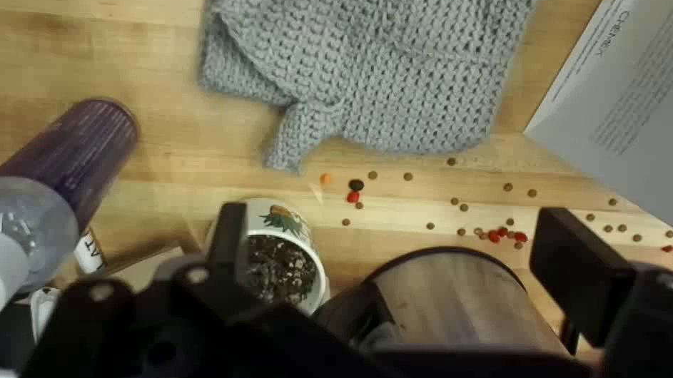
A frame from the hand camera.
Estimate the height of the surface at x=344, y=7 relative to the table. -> 2.0 centimeters
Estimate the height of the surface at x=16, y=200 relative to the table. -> 14.0 centimeters
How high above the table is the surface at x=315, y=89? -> 2.4 centimeters
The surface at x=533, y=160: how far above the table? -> 0.0 centimeters
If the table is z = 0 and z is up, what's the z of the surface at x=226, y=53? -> 2.4 centimeters
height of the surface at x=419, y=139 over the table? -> 2.9 centimeters
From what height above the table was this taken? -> 33.4 centimeters
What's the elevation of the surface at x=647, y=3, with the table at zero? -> 1.9 centimeters
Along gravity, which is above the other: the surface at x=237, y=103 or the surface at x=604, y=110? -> The surface at x=604, y=110
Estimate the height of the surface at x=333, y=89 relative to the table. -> 2.4 centimeters
